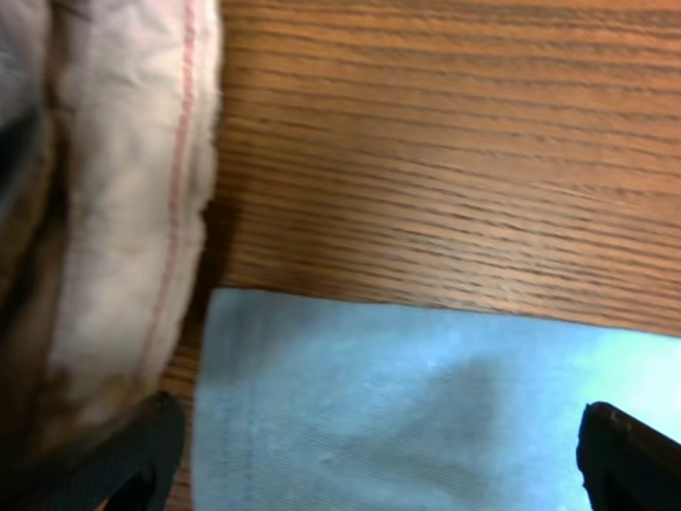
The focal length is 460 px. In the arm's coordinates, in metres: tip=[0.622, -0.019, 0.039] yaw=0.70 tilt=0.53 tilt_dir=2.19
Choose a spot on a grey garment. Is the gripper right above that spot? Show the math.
Grey garment: at (380, 406)
Spot straight below the gripper: (374, 381)
Gap right in the picture: about 0.002 m
Gap up in the picture: about -0.007 m
Picture right, in the arm's axes = (cos(yaw), sin(yaw)) = (cos(0.70), sin(0.70)) = (0.765, 0.644)
Picture up, in the arm's axes = (-sin(yaw), cos(yaw)) = (-0.644, 0.765)
Move = gap right * picture right + gap up * picture up = 0.002 * (0.765, 0.644) + (-0.007) * (-0.644, 0.765) = (0.006, -0.004) m
Target = tip + move = (0.622, -0.019) + (0.006, -0.004) = (0.628, -0.023) m
Distance to move = sqrt(0.006^2 + (-0.004)^2) = 0.007 m
Lined up (within 0.02 m)? 0.007 < 0.02, so yes
